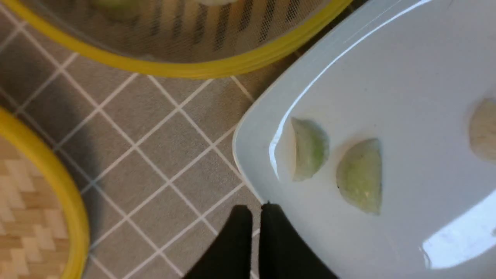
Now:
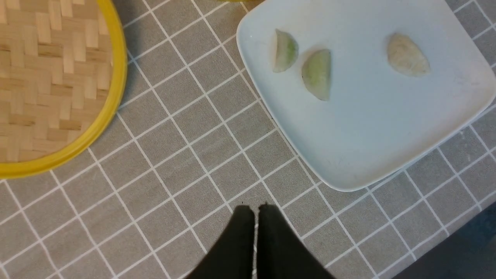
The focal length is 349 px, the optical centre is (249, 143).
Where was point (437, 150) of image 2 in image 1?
out of view
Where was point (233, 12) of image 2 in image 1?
[223, 95]
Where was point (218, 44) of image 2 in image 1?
[208, 145]
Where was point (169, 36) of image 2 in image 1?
[134, 143]
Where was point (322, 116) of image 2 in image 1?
[370, 235]
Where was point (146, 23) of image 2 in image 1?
[97, 128]
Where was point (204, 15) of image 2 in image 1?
[180, 105]
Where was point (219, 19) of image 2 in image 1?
[203, 109]
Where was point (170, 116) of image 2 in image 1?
[159, 251]
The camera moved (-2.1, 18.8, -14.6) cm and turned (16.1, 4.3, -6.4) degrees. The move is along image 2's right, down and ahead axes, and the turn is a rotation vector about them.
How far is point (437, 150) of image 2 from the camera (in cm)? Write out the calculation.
In image 1: out of view, so can't triangulate
Depth by eye ≈ 40.4 cm
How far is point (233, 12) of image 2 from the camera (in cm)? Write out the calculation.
In image 1: (223, 95)
Lens distortion: small
Without the rotation = (223, 95) rotated by (-16.1, -4.3, 6.4) degrees = (196, 189)
Parallax in y = 189 - 12 = 177 px
Pixels from centre = 189 - 143 = 46 px
Depth = (focal length × move down - pixels from centre × move ahead) / parallax = (349 × 18.8 - 46 × (-14.6)) / 177 = (6561.2 - (-671.6)) / 177 = 7232.8 / 177 = 40.9 cm
